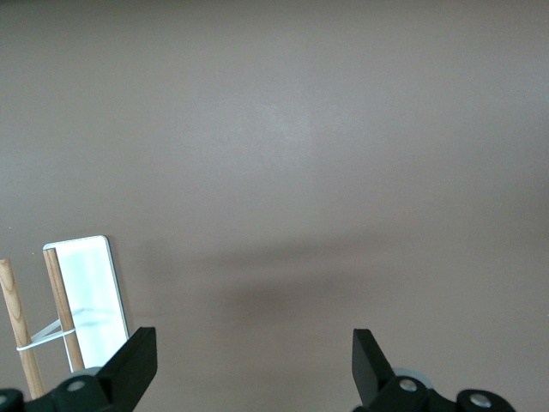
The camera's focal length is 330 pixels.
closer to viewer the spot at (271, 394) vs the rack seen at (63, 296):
The rack seen at (63, 296).
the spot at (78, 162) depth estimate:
0.532 m.
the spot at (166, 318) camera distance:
0.560 m.
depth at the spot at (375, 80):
0.508 m.
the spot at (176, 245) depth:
0.545 m.
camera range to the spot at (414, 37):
0.499 m.
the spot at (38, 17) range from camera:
0.506 m.
